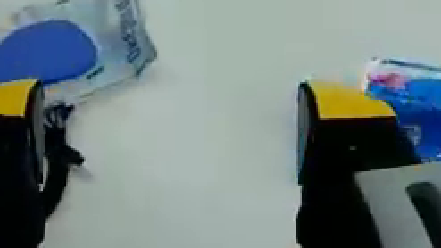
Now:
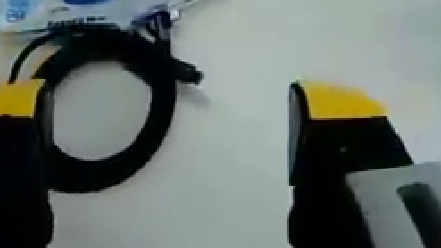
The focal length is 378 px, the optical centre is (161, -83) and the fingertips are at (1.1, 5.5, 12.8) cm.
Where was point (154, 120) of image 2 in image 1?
[49, 189]
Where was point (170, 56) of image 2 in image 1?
[64, 142]
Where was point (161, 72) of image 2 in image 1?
[56, 154]
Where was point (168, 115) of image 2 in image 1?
[60, 187]
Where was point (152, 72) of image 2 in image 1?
[51, 152]
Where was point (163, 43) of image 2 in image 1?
[59, 131]
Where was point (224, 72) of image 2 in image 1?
[106, 158]
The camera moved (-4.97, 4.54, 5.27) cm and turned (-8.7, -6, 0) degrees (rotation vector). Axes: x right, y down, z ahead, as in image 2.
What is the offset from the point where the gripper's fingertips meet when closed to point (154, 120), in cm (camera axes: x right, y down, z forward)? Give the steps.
In image 1: (49, 189)
Lens distortion: too large to triangulate
Depth by eye ≈ 18.1 cm
Right of the camera ≈ -0.4 cm
Down from the camera ≈ 10.8 cm
From the fingertips = (right, down, depth) − fingertips = (-0.4, 10.8, 18.1) − (1.1, 5.5, 12.8) = (-1.5, 5.3, 5.3) cm
Would the fingertips close on that exact spot? no
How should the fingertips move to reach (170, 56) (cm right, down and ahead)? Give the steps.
In image 1: (64, 142)
Lens distortion: too large to triangulate
Depth by eye ≈ 20.6 cm
Right of the camera ≈ 0.5 cm
Down from the camera ≈ 7.9 cm
From the fingertips = (right, down, depth) − fingertips = (0.5, 7.9, 20.6) − (1.1, 5.5, 12.8) = (-0.6, 2.4, 7.8) cm
Would the fingertips close on that exact spot? no
